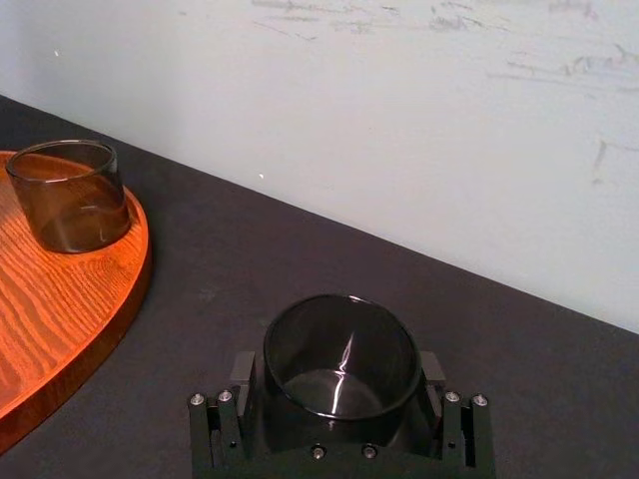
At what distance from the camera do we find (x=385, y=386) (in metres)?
0.19

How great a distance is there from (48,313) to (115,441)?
0.328ft

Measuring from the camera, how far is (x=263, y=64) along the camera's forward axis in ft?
1.08

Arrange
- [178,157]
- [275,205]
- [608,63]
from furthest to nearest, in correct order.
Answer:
[178,157] > [275,205] > [608,63]

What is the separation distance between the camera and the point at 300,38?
0.996 ft

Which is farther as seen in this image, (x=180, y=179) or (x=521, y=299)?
(x=180, y=179)

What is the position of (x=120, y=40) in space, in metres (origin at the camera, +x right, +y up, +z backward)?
(-0.205, 0.209, -0.396)

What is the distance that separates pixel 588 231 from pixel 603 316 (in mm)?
71

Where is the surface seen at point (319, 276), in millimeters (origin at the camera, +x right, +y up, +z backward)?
(-1, -23, -294)

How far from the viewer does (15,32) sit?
473 millimetres

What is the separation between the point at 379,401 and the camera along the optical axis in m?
0.19

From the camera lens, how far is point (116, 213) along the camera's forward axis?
29.0 centimetres

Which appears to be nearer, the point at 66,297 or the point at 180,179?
the point at 66,297

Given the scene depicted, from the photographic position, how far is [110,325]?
0.726 feet

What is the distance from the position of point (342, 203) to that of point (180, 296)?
0.538 ft

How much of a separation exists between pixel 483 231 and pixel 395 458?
0.736 ft

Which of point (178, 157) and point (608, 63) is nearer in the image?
point (608, 63)

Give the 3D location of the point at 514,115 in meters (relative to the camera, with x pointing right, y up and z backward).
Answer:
(0.127, 0.086, -0.258)

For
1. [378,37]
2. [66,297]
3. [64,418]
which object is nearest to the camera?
[64,418]

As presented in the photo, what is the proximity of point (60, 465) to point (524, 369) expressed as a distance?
0.825 feet

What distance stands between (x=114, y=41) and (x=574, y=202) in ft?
1.46

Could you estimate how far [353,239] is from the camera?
1.113ft

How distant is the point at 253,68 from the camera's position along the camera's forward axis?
336 mm
